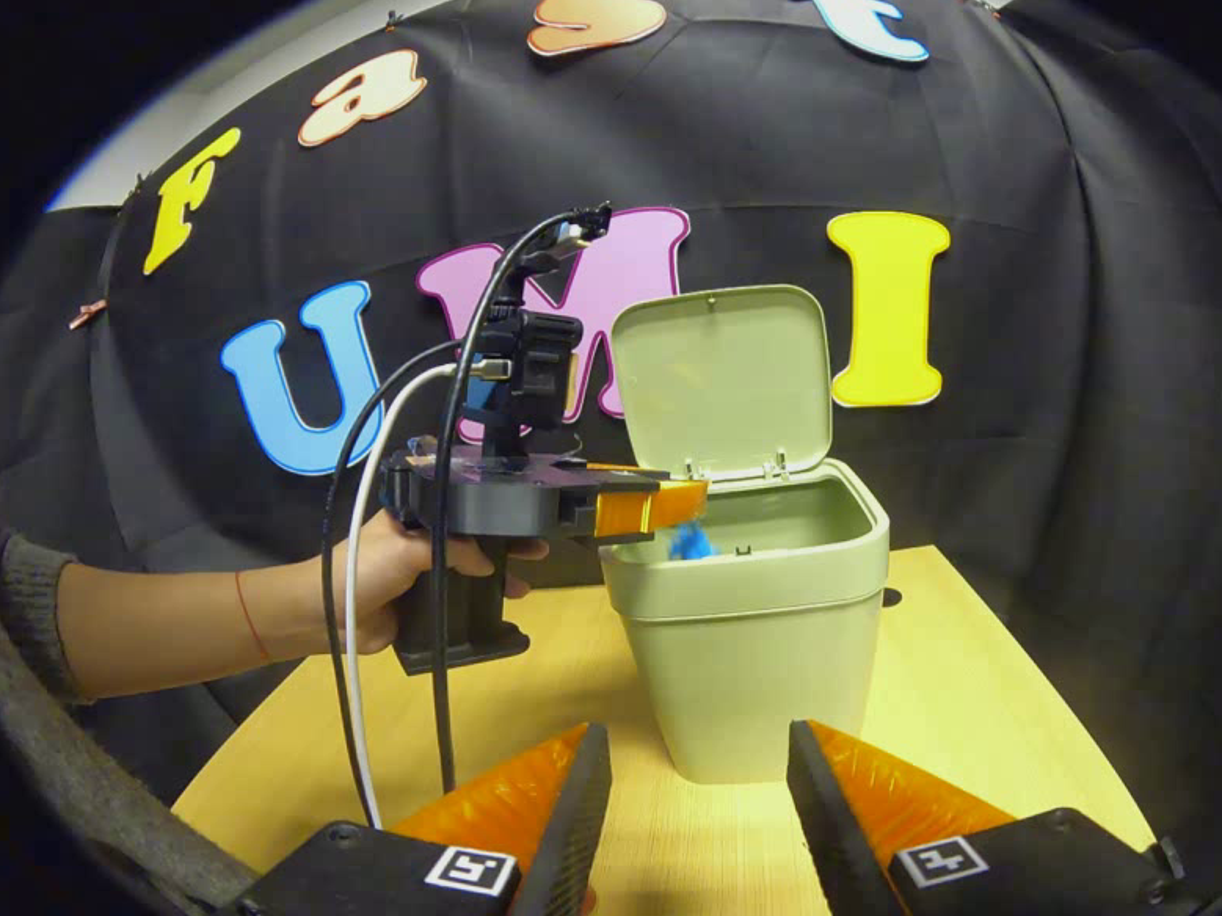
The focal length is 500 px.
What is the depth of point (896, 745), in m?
0.423
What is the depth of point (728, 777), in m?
0.398
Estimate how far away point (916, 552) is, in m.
0.802
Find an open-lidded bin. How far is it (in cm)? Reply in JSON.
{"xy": [753, 621], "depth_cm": 32.8}
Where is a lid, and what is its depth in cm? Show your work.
Location: (719, 350)
Opposite edges: (621, 397), (828, 372)
Apparent size = √((828 − 621)² + (397 − 372)²) = 209 px
Actual size ≈ 18.9 cm
Distance from the camera = focal length × actual size / apparent size = 500 × 18.9 / 209 = 45.2 cm
